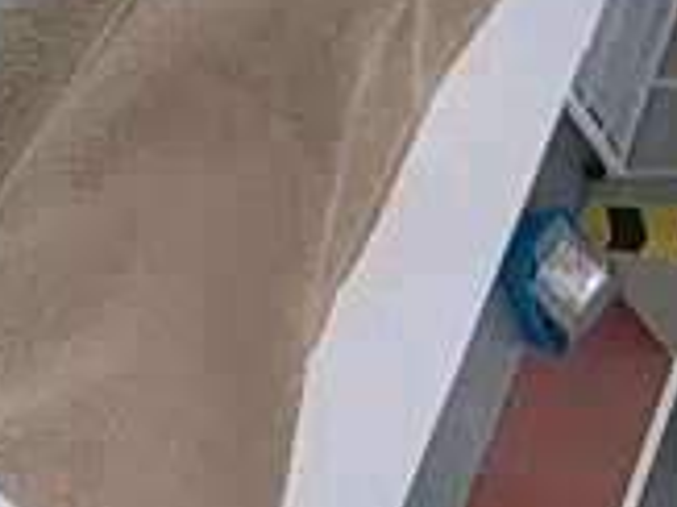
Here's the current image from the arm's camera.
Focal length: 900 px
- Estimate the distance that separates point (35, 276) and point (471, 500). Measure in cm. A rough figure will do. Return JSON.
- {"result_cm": 200}
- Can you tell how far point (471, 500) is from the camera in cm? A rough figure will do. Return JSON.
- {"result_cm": 219}
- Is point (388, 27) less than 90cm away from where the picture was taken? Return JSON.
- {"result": true}
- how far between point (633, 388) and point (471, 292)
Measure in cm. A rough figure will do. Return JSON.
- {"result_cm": 242}
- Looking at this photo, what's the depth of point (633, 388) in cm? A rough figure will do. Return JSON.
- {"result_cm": 281}
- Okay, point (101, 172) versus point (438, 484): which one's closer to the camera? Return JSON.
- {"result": "point (101, 172)"}
